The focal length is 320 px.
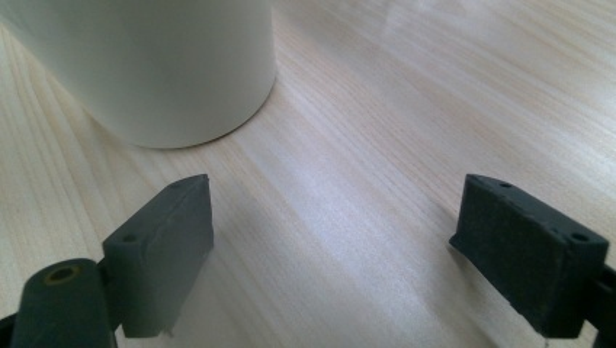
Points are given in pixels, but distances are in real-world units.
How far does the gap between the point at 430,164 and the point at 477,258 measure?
43 mm

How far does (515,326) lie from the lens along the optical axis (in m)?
0.09

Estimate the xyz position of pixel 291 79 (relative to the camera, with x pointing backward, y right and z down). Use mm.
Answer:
(-138, -7, -41)

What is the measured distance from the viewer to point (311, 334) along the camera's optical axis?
8.9 centimetres

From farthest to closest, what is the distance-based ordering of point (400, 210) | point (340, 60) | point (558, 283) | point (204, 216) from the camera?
1. point (340, 60)
2. point (400, 210)
3. point (204, 216)
4. point (558, 283)

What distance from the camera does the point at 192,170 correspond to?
4.54 inches

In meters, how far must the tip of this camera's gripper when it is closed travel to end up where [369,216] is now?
0.02

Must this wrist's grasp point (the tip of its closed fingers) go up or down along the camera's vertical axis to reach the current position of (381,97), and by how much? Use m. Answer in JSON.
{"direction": "up", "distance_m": 0.039}

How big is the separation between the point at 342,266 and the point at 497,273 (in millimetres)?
42

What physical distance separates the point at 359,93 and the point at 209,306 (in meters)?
0.10

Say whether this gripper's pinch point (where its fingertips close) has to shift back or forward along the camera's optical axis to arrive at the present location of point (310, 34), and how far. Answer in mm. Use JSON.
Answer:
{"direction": "forward", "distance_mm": 40}

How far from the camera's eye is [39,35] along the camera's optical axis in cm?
7.8

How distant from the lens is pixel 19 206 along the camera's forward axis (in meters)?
0.11

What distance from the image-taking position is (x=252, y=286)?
0.10 metres

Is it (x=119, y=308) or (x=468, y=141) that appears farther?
(x=468, y=141)

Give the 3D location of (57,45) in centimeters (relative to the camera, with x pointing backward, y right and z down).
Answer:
(-8.0, -6.4, -3.3)

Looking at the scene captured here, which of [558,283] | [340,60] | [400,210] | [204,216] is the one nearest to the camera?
[558,283]

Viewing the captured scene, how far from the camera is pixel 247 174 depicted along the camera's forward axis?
0.12m

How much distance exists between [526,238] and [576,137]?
87 mm

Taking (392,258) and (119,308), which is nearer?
(119,308)

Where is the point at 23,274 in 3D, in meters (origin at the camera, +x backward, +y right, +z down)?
(-0.097, -0.088, 0.031)

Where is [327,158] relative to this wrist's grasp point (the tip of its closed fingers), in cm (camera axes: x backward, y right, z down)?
(-0.6, -0.1, -1.2)

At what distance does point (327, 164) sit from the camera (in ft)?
0.38

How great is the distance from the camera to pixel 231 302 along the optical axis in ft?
0.31

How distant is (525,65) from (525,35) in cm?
2.2

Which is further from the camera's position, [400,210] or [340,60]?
[340,60]

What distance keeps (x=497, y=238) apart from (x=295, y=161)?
68 millimetres
